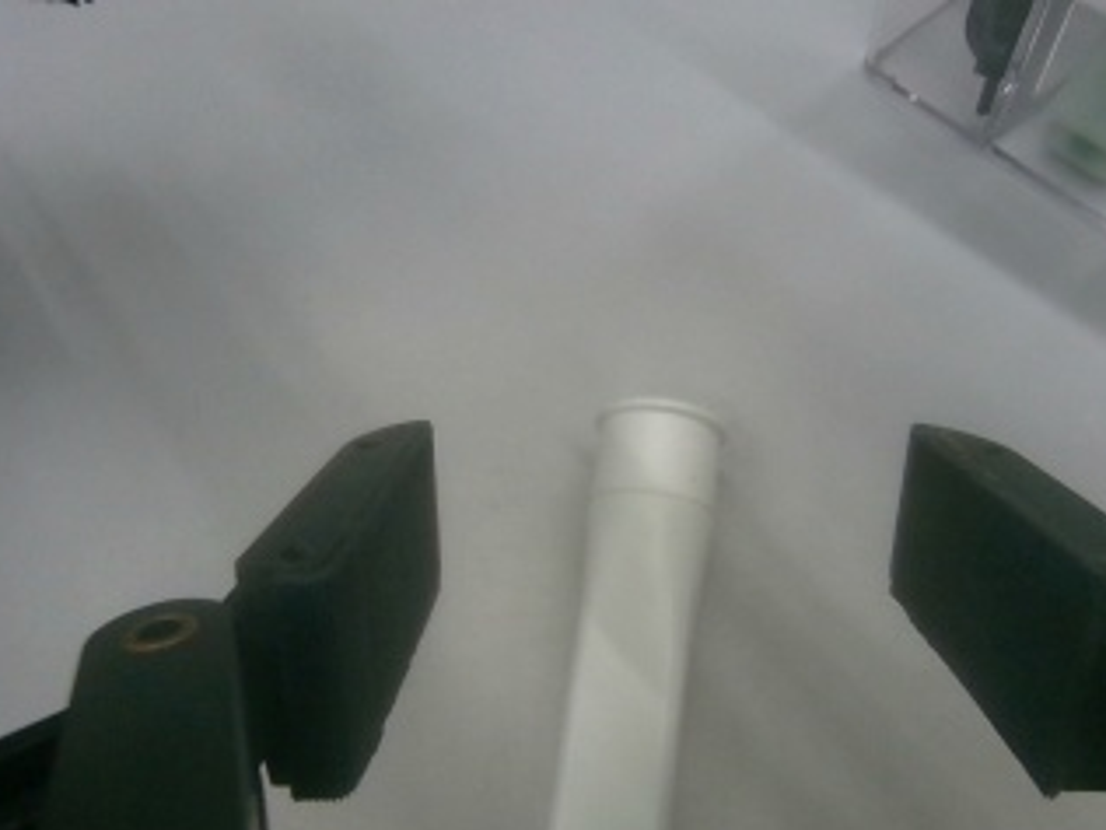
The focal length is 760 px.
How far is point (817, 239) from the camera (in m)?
0.19
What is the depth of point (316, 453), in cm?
17.9
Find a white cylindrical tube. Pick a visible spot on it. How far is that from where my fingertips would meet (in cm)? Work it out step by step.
Where the fingertips would meet: pixel (657, 465), depth ≈ 11.2 cm
White cylindrical tube: pixel (663, 436), depth ≈ 14.3 cm
Ahead = object depth − fingertip depth = 14.3 − 11.2 = 3.1 cm
Right of the fingertips ≈ 0.3 cm
Down from the fingertips ≈ -0.4 cm
Distance = √(ahead² + right² + down²) = √(3.1² + 0.3² + (-0.4)²) = 3.1 cm
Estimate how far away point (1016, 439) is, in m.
0.16
